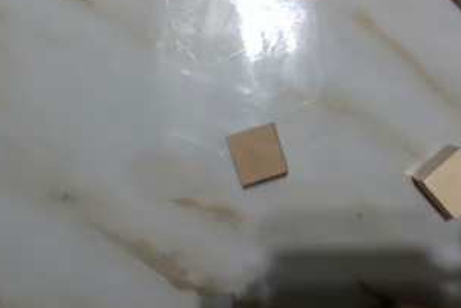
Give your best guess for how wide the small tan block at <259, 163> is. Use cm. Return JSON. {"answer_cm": 2.8}
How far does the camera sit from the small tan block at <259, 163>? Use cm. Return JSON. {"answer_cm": 39.6}
